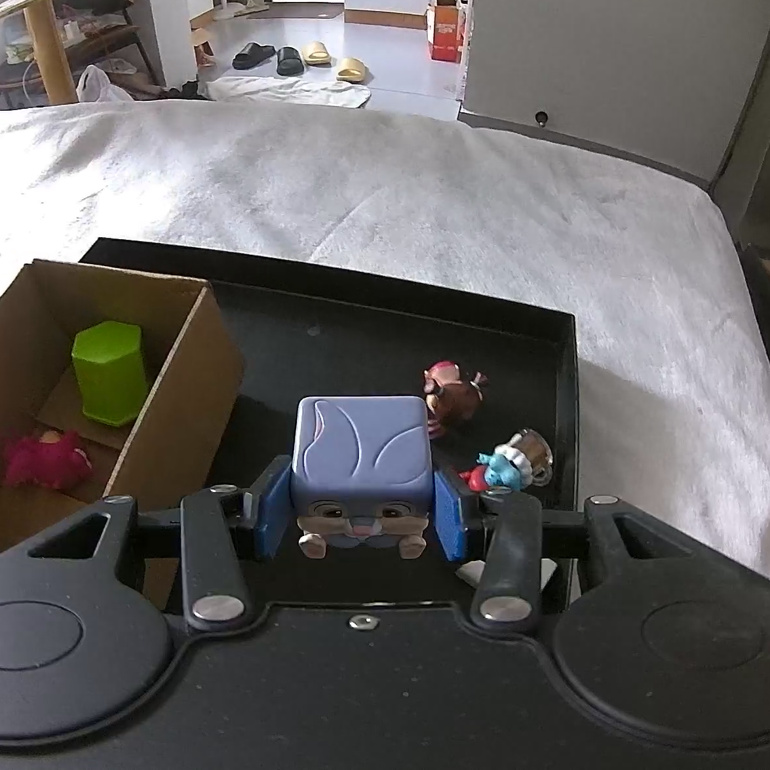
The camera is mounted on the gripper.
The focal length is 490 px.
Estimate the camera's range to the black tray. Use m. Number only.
0.376
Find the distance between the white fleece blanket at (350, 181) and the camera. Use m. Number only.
0.529
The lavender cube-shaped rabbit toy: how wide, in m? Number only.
0.038
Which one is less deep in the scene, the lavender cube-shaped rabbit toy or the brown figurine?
lavender cube-shaped rabbit toy
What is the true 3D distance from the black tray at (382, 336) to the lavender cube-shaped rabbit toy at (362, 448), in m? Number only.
0.248
